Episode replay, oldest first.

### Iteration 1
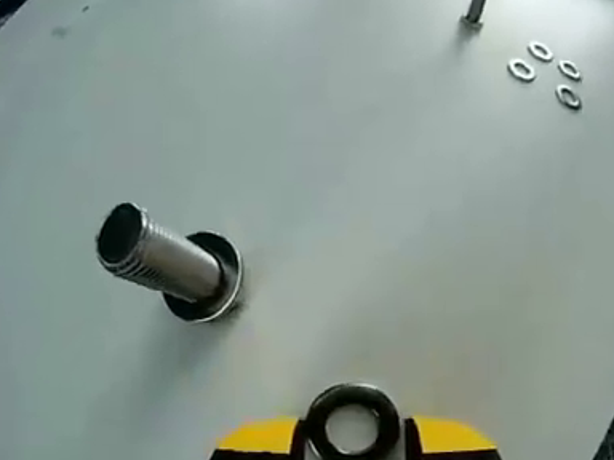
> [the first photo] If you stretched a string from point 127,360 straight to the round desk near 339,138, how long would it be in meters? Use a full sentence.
The distance separating point 127,360 and the round desk near 339,138 is roughly 0.144 metres.
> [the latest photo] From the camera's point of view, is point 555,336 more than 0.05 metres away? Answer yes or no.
yes

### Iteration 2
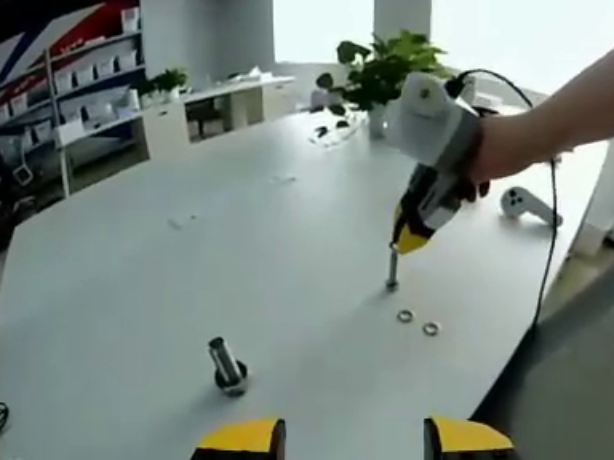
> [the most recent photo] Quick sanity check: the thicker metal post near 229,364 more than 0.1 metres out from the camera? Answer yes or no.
yes
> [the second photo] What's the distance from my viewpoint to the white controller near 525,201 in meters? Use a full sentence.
The white controller near 525,201 lies at roughly 0.555 metres from the camera.
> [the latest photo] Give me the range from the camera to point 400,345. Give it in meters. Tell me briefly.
The distance between the lens and point 400,345 is 0.348 metres.
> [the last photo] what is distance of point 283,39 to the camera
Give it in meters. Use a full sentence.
Relative to the camera, point 283,39 sits at a depth of 4.093 metres.
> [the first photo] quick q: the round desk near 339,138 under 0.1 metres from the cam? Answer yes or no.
no
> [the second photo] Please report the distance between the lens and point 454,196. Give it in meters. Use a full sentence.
Seen from the camera, point 454,196 lies at a depth of 0.306 metres.
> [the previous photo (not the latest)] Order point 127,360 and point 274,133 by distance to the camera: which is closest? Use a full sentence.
Of point 127,360 and point 274,133, the lower depth value goes to point 127,360.
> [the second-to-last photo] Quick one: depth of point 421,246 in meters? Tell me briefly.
The camera depth at point 421,246 is 0.134 metres.
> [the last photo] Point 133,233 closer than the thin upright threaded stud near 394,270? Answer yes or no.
no
